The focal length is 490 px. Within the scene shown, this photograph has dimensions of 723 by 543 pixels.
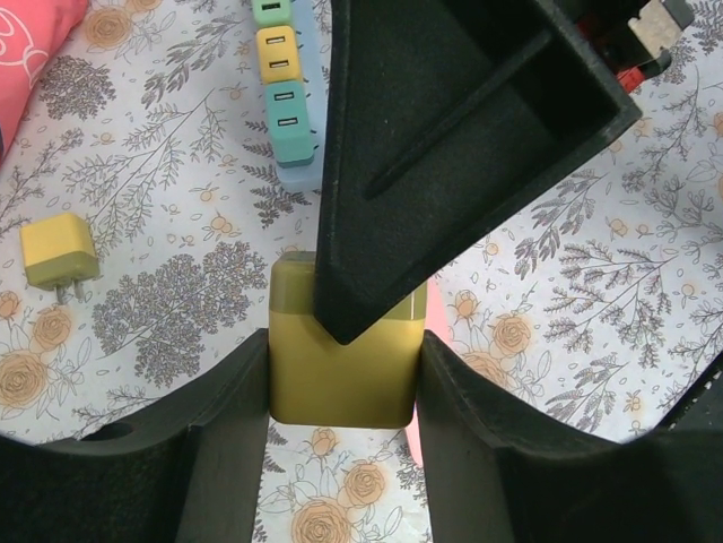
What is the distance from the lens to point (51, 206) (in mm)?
366

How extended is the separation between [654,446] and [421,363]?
9.0 cm

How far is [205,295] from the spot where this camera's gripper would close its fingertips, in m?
0.233

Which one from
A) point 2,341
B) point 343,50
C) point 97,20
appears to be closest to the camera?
point 343,50

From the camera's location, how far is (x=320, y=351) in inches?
4.94

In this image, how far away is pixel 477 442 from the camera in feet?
0.238

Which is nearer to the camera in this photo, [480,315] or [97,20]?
[480,315]

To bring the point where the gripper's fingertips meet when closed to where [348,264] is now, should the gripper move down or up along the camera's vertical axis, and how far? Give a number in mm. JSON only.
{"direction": "up", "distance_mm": 22}

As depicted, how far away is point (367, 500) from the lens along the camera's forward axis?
32.6cm

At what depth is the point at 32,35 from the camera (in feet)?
1.156

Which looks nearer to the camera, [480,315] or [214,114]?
[480,315]

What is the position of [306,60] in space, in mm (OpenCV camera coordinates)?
(-44, -169, 389)

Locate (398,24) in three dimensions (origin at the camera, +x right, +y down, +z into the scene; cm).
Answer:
(0.8, -5.3, 10.4)

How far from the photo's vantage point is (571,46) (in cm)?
9.1

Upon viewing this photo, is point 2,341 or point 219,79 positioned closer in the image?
point 2,341

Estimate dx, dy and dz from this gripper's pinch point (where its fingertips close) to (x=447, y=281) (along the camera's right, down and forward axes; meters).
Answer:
(0.068, -0.013, 0.211)

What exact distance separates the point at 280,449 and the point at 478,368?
150 millimetres

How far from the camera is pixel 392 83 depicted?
107mm

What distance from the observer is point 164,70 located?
394 millimetres

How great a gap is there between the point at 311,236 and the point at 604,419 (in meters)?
0.247

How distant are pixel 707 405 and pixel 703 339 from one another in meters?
0.047

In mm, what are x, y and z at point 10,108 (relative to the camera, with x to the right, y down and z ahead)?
(-258, -120, 350)

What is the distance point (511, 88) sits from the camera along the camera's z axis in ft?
0.345

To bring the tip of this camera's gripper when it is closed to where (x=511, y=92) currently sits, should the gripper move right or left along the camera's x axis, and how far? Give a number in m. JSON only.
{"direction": "right", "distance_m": 0.037}

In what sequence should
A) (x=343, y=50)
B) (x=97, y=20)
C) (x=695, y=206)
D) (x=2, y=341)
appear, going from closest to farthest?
(x=343, y=50)
(x=2, y=341)
(x=695, y=206)
(x=97, y=20)

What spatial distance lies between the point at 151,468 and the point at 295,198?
1.073 ft

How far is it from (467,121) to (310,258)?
5.2 centimetres
